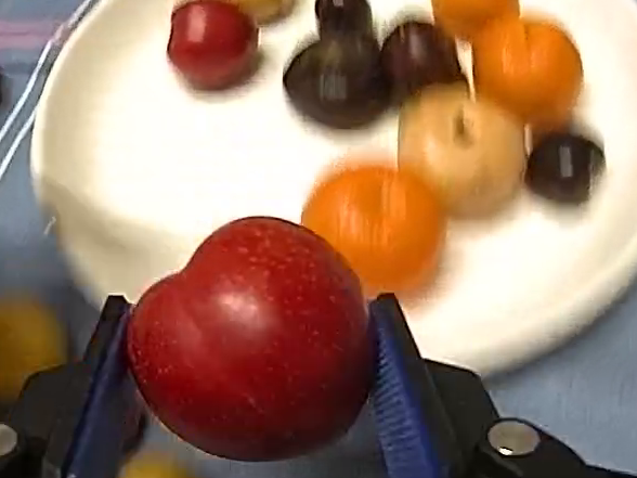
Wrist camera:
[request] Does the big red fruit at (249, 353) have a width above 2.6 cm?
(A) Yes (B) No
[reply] A
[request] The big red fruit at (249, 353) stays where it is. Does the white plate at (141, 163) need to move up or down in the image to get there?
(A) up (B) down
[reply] B
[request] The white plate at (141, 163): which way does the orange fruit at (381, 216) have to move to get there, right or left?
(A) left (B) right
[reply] A
